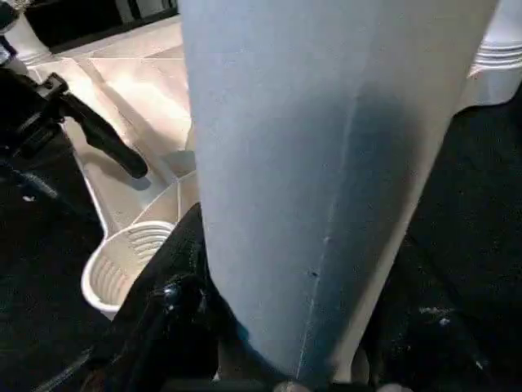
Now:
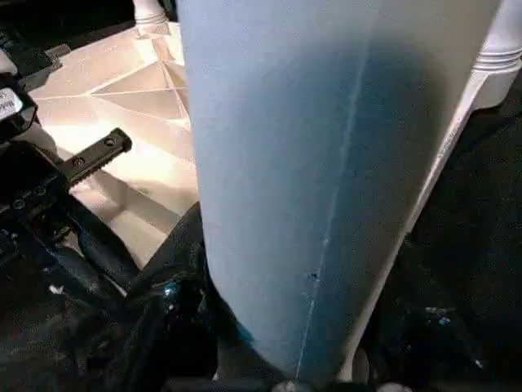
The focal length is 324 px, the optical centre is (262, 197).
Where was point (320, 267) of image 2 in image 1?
on the gripper
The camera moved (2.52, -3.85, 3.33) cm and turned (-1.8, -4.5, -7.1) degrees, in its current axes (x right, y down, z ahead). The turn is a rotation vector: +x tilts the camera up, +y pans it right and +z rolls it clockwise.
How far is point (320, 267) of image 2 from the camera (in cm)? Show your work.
Same point in image 1: it moves with the camera, so can't triangulate
Depth ~ 5.8 cm
